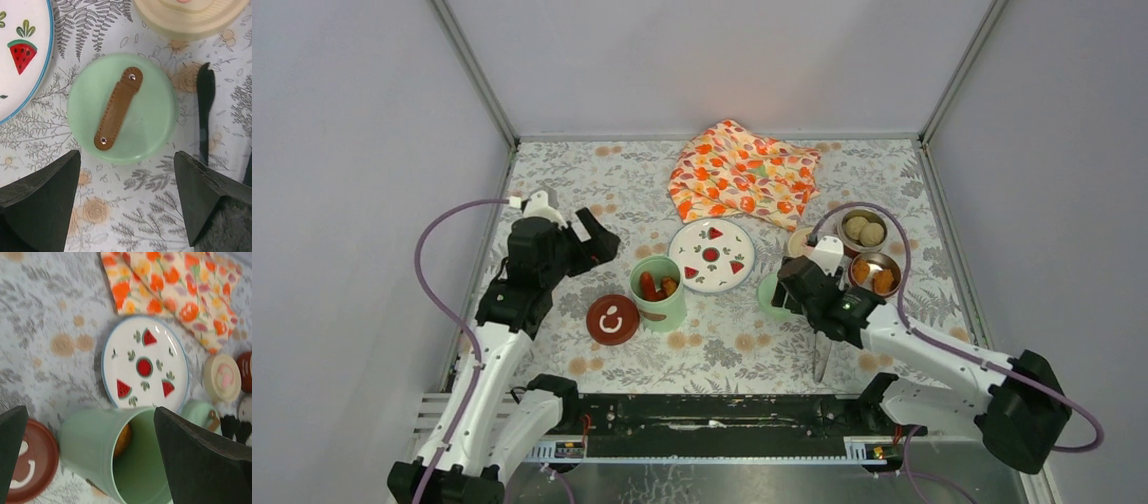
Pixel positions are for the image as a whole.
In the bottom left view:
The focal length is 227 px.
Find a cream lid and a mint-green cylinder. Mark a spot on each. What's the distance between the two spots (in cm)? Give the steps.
Cream lid: at (223, 376), depth ≈ 52.5 cm
Mint-green cylinder: at (91, 446), depth ≈ 24.7 cm
Offset in the image plane ≈ 31.7 cm
Depth offset = 52.5 − 24.7 = 27.8 cm
Straight-line distance = √(offset in the image plane² + depth offset²) = √(31.7² + 27.8²) = 42.2 cm
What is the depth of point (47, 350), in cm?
35.4
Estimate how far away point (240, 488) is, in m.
0.063
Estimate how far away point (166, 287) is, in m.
0.443
